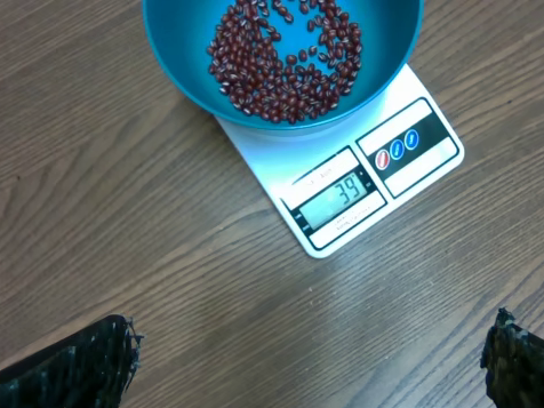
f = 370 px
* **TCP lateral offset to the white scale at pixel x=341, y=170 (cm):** 2 to the right
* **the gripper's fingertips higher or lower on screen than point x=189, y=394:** higher
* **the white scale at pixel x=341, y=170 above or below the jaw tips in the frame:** above
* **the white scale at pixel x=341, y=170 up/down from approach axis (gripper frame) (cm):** 3 down
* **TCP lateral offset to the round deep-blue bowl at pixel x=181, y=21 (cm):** 9 to the left
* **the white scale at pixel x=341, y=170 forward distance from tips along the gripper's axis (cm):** 20
